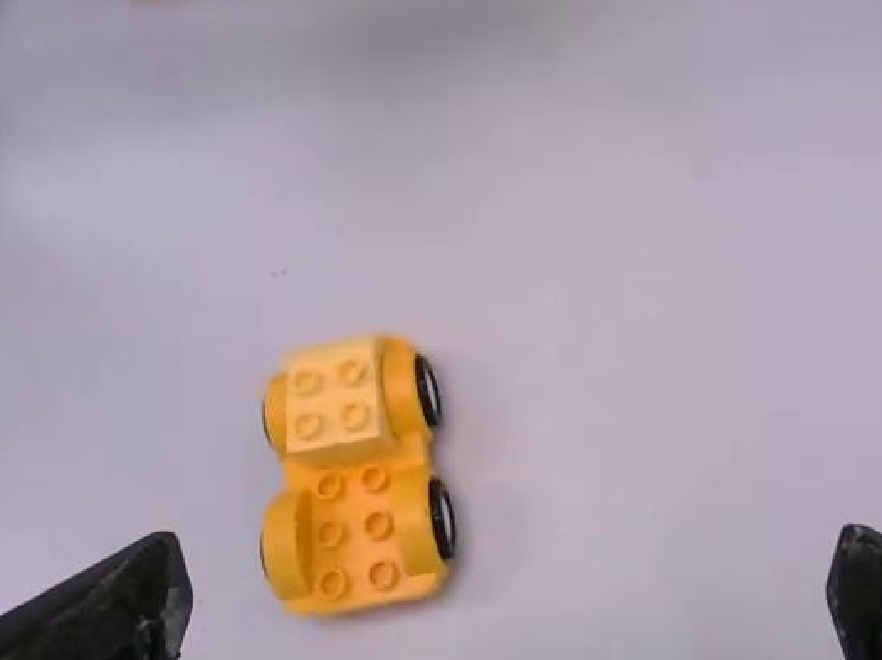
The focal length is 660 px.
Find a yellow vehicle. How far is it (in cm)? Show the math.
Pixel: (360, 528)
Edges: (335, 343), (365, 607)
Size in the image = sqrt((365 - 335)^2 + (607 - 343)^2) = 266 px
Real size: about 8.9 cm
Distance from the camera = focal length * real size / size in the image = 660 * 8.9 / 266 = 22.1 cm
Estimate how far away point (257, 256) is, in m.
0.31
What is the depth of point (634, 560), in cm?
22.5
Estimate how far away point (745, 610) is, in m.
0.21
